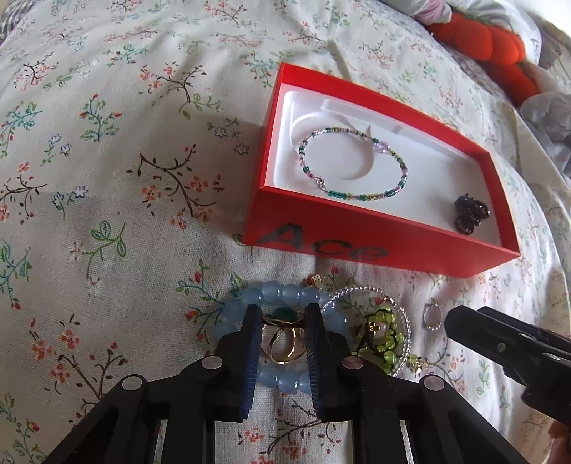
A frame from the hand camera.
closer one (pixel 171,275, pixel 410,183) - Pixel 171,275
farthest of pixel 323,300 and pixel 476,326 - Pixel 323,300
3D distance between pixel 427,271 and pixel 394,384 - 12.0 centimetres
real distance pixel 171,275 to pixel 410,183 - 14.6 centimetres
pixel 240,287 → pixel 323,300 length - 4.7 centimetres
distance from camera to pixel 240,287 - 13.3 centimetres
